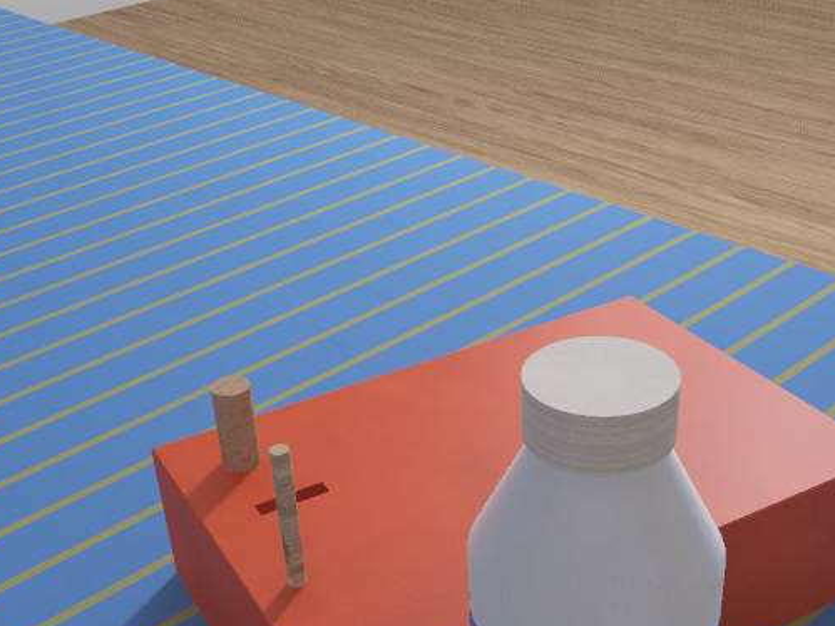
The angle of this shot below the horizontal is 27°.
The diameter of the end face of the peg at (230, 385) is 12 mm.
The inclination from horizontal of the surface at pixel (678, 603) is 63°.
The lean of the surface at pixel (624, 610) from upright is 27°.
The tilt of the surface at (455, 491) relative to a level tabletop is 0°.
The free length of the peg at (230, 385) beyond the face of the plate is 26 mm.
